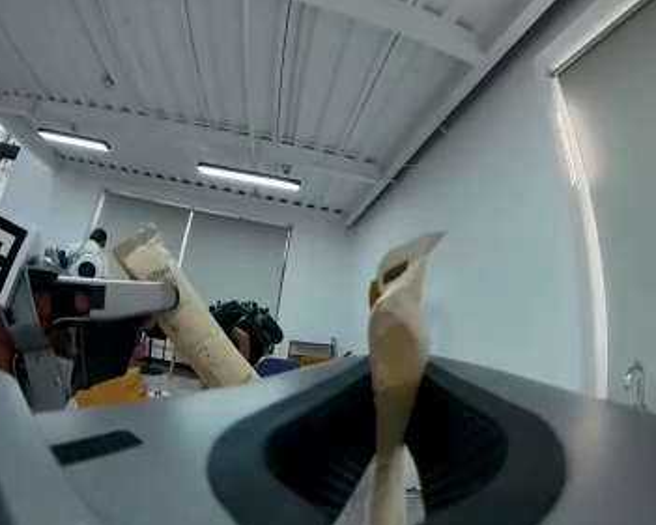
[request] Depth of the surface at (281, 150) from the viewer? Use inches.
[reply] roughly 121.8 in
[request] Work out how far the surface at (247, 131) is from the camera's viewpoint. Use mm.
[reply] roughly 3007 mm
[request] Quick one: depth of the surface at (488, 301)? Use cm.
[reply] roughly 141.4 cm
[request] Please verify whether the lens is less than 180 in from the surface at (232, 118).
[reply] yes
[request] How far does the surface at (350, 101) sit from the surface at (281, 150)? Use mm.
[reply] roughly 1112 mm
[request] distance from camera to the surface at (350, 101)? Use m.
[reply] roughly 2.268 m
